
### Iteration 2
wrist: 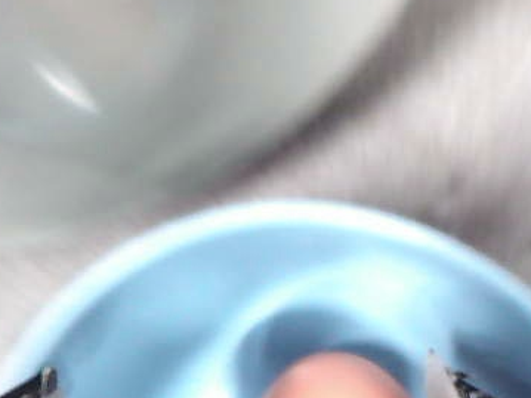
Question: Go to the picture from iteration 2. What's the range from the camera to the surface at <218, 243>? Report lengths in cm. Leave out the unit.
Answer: 12.2


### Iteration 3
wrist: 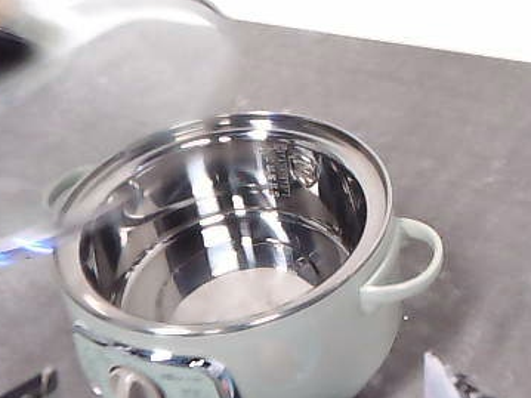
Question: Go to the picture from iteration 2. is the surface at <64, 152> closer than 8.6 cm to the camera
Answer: no

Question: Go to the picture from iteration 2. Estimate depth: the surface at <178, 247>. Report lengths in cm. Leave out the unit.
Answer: 11.9

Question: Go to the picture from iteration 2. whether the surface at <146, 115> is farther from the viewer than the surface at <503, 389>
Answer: yes

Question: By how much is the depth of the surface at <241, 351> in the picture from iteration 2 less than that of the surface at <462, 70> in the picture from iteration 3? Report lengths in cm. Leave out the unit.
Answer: 65.7

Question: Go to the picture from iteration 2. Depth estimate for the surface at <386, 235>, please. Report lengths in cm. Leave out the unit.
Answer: 11.6

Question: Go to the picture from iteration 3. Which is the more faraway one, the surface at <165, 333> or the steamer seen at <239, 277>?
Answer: steamer seen at <239, 277>

